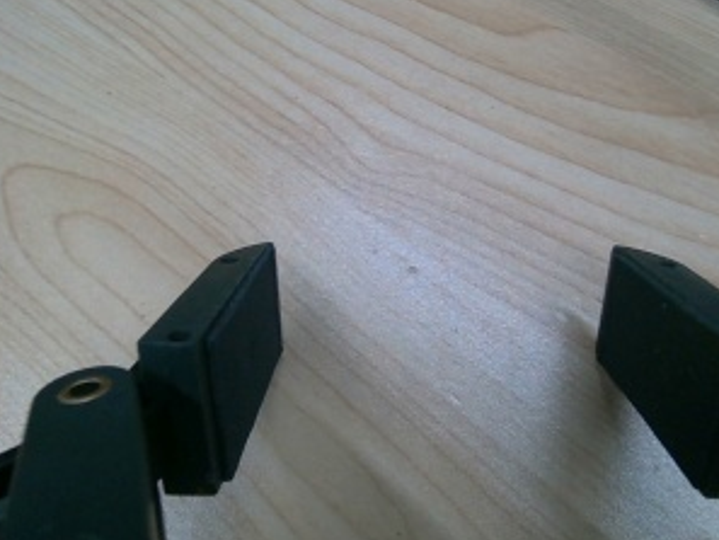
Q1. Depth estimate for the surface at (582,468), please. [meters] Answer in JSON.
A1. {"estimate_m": 0.092}

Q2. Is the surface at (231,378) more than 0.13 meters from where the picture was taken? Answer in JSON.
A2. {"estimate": false}

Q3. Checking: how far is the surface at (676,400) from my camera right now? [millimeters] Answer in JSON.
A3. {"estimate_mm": 71}

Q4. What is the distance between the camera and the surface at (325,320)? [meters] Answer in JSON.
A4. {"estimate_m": 0.110}

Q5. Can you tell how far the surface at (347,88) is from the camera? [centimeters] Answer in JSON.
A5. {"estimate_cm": 14.0}

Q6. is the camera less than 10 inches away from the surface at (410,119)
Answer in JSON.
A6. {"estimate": true}

